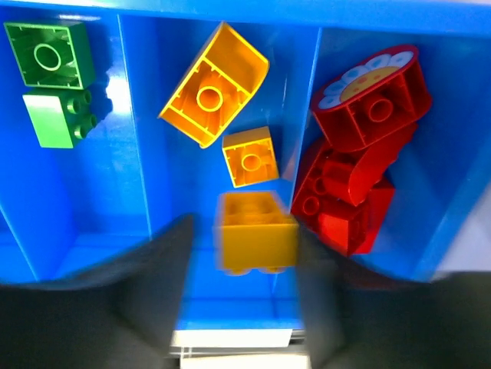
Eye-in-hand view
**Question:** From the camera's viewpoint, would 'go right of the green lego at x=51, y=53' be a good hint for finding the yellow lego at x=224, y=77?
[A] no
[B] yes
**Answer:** [B]

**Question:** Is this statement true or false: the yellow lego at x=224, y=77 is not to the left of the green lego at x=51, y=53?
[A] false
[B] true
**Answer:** [B]

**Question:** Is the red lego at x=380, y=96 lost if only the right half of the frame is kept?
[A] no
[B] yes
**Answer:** [A]

